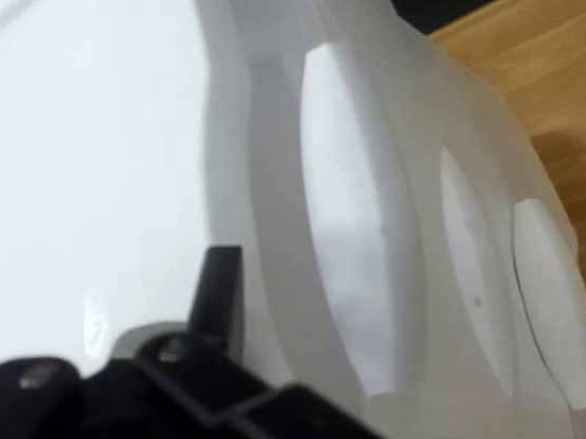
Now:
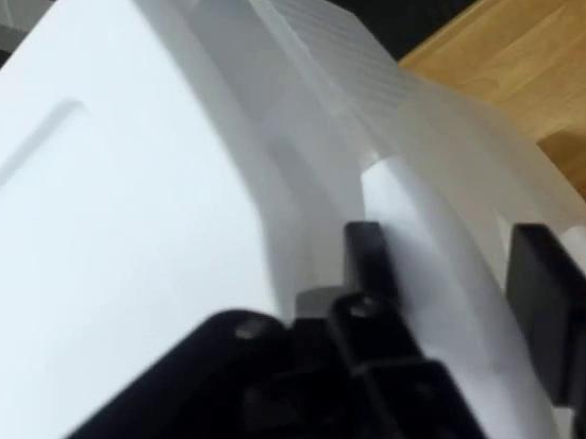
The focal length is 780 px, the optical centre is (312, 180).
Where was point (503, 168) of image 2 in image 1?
[474, 124]
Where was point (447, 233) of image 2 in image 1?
[373, 112]
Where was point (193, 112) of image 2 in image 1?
out of view
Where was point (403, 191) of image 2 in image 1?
[344, 70]
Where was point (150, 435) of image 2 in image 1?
on the gripper
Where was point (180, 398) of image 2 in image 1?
on the gripper
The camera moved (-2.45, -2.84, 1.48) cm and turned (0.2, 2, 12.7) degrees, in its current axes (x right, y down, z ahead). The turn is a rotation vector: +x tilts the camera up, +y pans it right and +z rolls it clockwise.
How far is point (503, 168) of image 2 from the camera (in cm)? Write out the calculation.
Match in image 1: (474, 124)
Lens distortion: small
With the camera's turn undone = (474, 124) rotated by (-0.2, -2, -12.7) degrees = (430, 96)
Disparity in x = 430 − 503 = -73 px
Pixels from centre = 430 − 312 = 118 px
Depth = (focal length × move right − pixels from centre × move ahead) ÷ disparity = (780 × (-2.45) − 118 × 1.48) ÷ (-73) = (-1911 − 174.64) ÷ (-73) = -2085.64 ÷ (-73) = 28.6 cm
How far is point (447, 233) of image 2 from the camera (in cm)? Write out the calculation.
Match in image 1: (373, 112)
Lens distortion: small
With the camera's turn undone = (373, 112) rotated by (-0.2, -2, -12.7) degrees = (330, 106)
Disparity in y = 106 − 233 = -127 px
Pixels from centre = 106 − 180 = -74 px
Depth = (focal length × move down − pixels from centre × move ahead) ÷ disparity = (780 × (-2.84) − (-74) × 1.48) ÷ (-127) = (-2215.2 − (-109.52)) ÷ (-127) = -2105.68 ÷ (-127) = 16.6 cm
